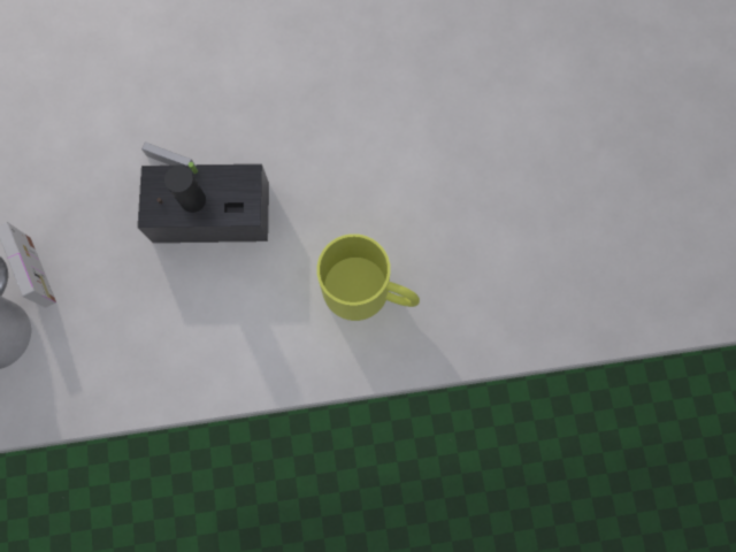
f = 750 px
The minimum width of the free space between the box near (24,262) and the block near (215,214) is 124 mm.
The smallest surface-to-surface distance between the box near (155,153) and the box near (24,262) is 162 mm.
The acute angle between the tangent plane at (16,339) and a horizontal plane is 89 degrees.
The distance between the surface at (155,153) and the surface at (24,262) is 188 mm.
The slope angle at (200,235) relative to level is 90 degrees.
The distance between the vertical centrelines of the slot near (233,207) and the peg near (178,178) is 46 mm.
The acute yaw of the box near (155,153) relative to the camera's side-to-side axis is 21 degrees.
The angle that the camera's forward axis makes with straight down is 14 degrees.
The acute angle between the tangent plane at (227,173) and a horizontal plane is 0 degrees.
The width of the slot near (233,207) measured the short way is 12 mm.
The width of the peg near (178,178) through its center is 29 mm.
